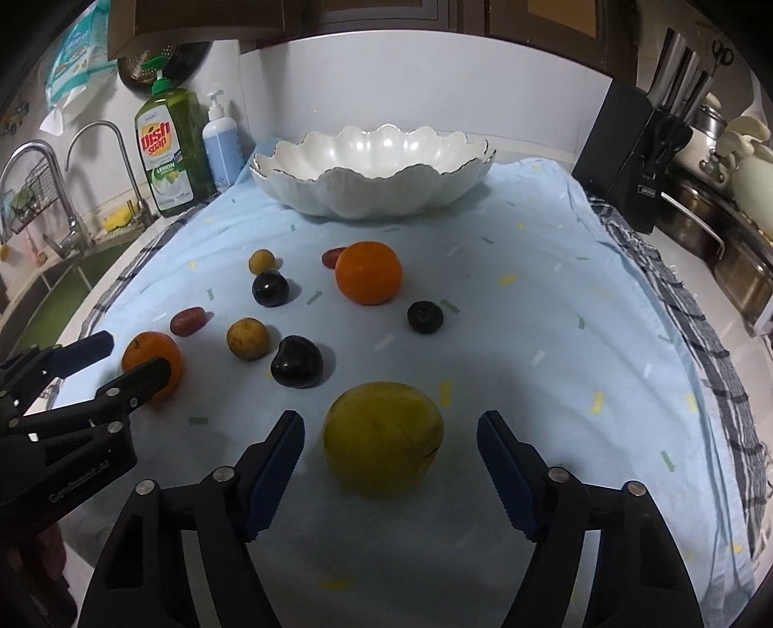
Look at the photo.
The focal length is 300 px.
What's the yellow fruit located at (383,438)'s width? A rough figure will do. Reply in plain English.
Something like 44 mm.
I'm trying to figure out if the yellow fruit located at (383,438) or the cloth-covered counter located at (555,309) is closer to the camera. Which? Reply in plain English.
The yellow fruit is closest.
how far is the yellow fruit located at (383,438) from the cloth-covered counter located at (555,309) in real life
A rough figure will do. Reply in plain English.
Roughly 162 mm.
